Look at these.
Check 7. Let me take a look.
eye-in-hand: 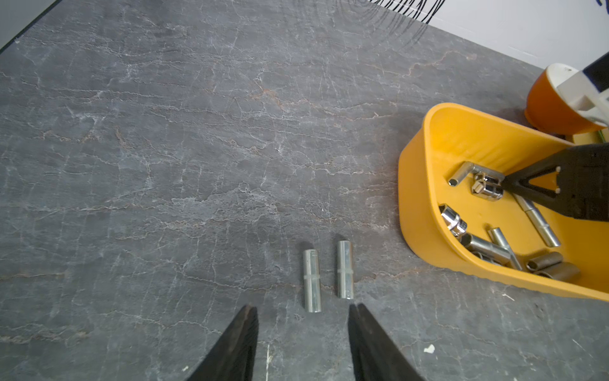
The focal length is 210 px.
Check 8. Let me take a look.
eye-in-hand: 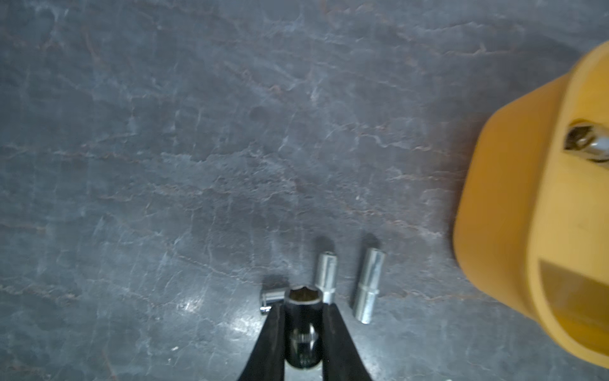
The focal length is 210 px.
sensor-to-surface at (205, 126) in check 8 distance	154 mm.
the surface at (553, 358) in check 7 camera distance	216 mm.
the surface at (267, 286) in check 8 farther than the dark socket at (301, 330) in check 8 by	78 mm.
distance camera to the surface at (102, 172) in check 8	146 mm.
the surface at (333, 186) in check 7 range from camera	238 mm.
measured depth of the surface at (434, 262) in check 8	170 mm.
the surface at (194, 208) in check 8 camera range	152 mm.
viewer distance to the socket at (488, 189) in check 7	261 mm.
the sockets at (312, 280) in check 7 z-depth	184 mm.
